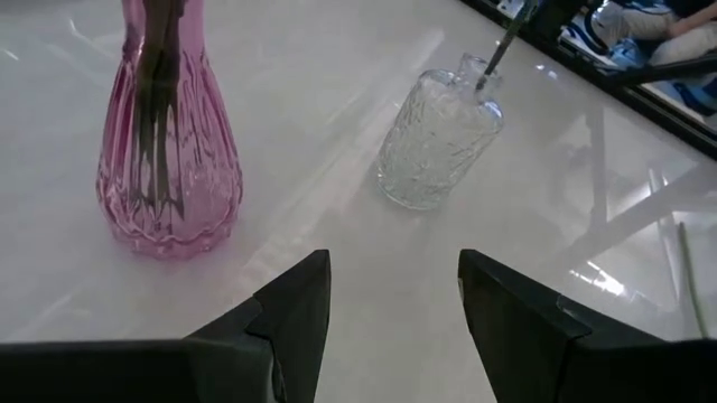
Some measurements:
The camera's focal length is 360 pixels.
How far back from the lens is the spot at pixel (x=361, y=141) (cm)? 33.1 cm.
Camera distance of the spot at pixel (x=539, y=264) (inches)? 12.2 in.
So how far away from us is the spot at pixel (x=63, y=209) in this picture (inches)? 7.9 in.
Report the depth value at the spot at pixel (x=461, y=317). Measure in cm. 25.1 cm.
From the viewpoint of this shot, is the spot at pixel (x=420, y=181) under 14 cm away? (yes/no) No.
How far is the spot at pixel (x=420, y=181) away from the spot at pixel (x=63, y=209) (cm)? 22.6 cm.
